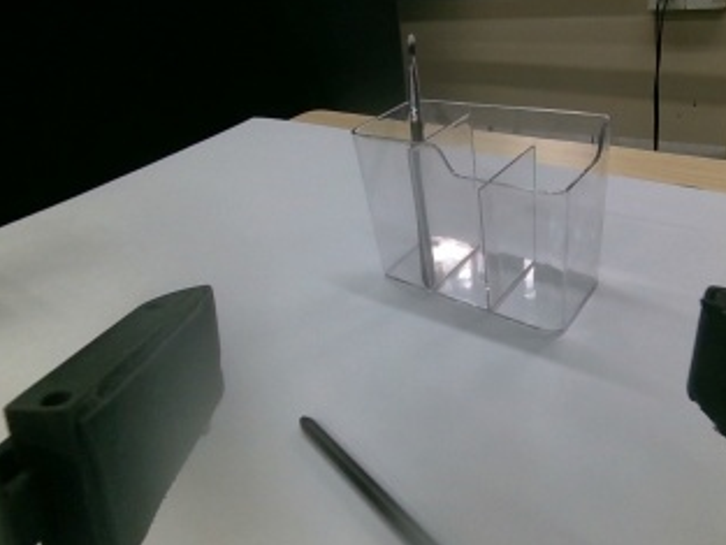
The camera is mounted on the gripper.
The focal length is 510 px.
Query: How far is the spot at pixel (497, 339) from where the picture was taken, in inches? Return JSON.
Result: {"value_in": 10.5}
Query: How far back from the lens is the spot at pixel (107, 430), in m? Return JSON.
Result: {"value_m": 0.063}
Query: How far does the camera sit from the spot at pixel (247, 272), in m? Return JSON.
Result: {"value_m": 0.377}
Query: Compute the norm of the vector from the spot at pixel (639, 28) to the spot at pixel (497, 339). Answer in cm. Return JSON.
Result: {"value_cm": 130.7}
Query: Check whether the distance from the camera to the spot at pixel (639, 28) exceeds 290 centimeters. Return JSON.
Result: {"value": false}
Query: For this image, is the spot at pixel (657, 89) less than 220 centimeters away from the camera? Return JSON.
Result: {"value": true}
